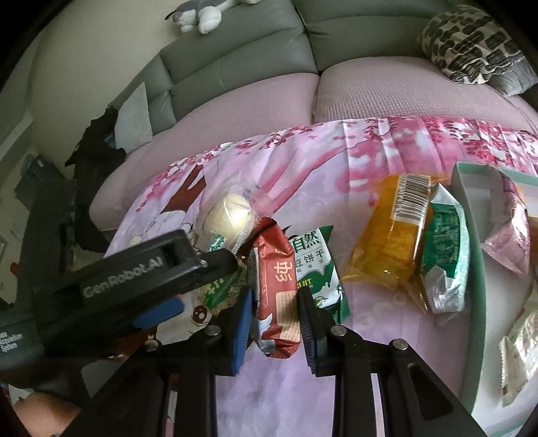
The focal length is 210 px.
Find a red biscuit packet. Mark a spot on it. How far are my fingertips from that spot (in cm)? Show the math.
Where the fingertips would meet: at (274, 294), depth: about 12.9 cm
Red biscuit packet: at (275, 331), depth: about 10.3 cm
Forward = object depth - fingertip depth = 10.3 - 12.9 = -2.6 cm
Right of the fingertips: about 0.0 cm
Down from the fingertips: about 1.4 cm
Total distance = sqrt(forward^2 + right^2 + down^2) = sqrt((-2.6)^2 + 0.0^2 + 1.4^2) = 3.0 cm
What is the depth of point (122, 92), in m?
0.857
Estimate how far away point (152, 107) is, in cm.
88.8
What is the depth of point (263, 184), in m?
0.250
